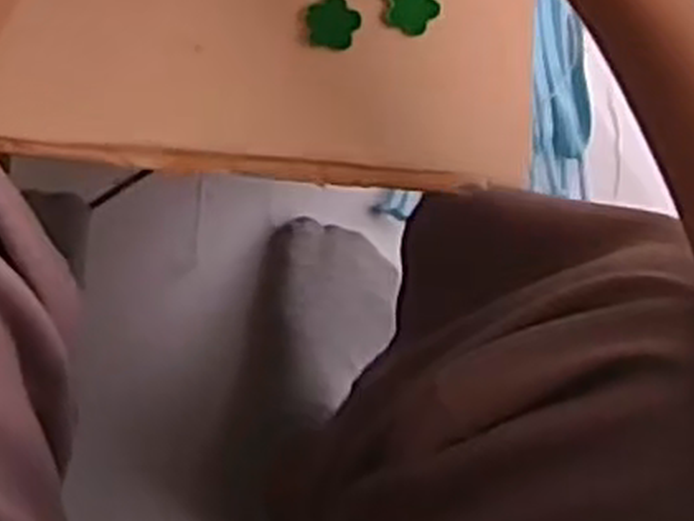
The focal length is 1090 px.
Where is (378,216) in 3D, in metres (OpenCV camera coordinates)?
(0.020, -0.029, 0.710)

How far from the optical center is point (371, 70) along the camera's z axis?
1.510 feet

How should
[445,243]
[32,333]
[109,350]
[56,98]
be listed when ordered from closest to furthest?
[32,333], [56,98], [445,243], [109,350]

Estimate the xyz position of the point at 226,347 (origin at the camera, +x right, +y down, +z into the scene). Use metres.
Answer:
(-0.076, 0.055, 0.691)

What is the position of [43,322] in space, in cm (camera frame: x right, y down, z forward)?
(-10.6, 2.2, 37.9)

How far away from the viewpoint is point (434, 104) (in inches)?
18.34

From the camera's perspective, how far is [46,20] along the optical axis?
424 millimetres

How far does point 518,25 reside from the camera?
18.45 inches

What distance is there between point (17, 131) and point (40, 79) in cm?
2.2

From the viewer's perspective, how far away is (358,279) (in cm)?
69.0

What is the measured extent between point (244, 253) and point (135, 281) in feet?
0.232

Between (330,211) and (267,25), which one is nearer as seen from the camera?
(267,25)

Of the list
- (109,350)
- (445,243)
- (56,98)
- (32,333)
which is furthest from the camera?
(109,350)

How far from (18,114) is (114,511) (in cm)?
32.8

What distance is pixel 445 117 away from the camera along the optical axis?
466 mm

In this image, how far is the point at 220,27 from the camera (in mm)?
445

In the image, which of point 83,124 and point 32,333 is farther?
point 83,124

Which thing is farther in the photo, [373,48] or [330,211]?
[330,211]

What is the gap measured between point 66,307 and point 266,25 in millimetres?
143

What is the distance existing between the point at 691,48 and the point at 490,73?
5.25 inches

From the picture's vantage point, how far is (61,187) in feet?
2.147

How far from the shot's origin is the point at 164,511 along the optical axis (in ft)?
2.244

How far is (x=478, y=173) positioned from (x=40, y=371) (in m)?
0.199
